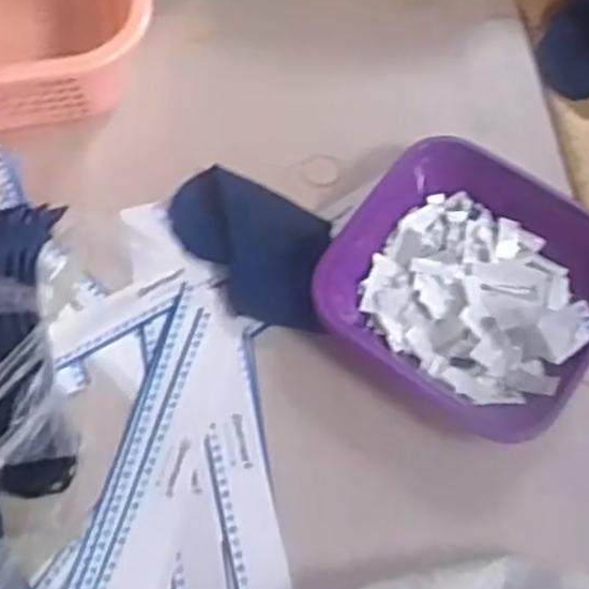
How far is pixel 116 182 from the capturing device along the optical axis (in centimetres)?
66.0

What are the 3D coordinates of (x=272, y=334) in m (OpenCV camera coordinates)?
(-0.016, 0.027, 0.612)

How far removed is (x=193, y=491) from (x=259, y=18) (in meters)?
0.422

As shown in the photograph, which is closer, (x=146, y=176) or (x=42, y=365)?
(x=42, y=365)

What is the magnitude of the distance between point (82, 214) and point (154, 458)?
0.193 meters

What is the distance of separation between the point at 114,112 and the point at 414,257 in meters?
0.275

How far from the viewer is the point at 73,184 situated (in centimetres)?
65.1

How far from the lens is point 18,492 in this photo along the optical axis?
1.863ft

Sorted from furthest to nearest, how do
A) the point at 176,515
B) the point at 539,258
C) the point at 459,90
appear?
the point at 459,90 → the point at 539,258 → the point at 176,515

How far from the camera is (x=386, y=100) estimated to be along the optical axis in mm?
708

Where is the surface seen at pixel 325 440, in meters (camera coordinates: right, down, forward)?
(0.020, 0.098, 0.596)

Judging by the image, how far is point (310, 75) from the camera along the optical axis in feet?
2.384

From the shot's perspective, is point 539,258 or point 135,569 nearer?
point 135,569

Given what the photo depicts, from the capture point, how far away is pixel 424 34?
737 millimetres

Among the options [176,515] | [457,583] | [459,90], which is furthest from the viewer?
[459,90]

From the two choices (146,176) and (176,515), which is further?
(146,176)

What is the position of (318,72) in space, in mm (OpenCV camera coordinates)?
(21, -194, 727)

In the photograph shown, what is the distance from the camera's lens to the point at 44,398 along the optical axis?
0.527 metres

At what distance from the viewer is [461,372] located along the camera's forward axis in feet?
1.957

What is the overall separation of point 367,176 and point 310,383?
0.177 m

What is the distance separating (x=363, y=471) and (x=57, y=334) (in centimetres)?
23.4

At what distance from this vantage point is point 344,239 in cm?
61.6

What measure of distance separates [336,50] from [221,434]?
1.156 feet
